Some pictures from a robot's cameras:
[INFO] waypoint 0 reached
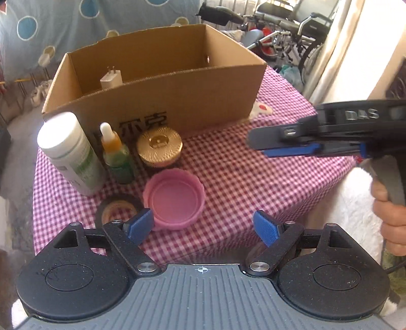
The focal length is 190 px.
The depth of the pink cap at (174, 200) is 0.22 meters.
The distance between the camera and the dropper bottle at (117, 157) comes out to 0.19 meters.
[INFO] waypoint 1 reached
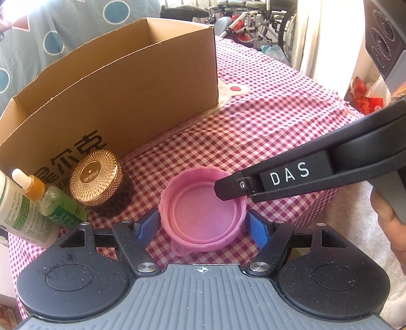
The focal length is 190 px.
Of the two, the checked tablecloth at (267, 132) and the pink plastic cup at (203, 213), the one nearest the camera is the pink plastic cup.
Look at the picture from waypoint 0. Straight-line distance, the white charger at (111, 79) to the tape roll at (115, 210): 0.23 meters.
